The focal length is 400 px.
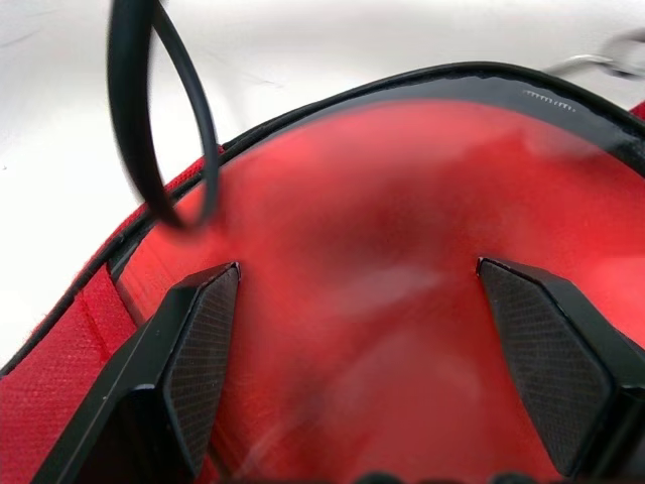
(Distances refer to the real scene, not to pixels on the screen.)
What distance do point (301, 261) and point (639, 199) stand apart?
0.315ft

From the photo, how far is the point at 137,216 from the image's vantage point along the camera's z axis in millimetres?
106

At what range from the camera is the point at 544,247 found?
10.5cm

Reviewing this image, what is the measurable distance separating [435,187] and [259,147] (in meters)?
0.05

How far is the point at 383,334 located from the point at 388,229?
28mm

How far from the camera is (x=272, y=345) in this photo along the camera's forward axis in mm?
95

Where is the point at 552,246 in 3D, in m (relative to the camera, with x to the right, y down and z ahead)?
(0.063, 0.001, 0.105)

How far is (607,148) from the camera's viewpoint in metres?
0.12

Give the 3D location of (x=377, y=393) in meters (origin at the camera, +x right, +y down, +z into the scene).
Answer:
(0.014, 0.034, 0.090)

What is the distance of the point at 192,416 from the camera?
67mm

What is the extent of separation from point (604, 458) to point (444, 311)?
4.2 centimetres

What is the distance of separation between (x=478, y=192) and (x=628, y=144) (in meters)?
0.05

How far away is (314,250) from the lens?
0.342 ft

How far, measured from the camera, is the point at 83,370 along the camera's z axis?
3.31 inches

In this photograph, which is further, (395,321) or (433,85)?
(433,85)

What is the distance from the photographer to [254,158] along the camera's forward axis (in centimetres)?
11.4

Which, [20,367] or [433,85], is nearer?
[20,367]

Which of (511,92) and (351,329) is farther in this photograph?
(511,92)

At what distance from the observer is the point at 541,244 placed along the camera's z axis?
0.10m

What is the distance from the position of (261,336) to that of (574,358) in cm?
6.4

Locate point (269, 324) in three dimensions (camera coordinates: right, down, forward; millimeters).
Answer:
(-12, 20, 97)
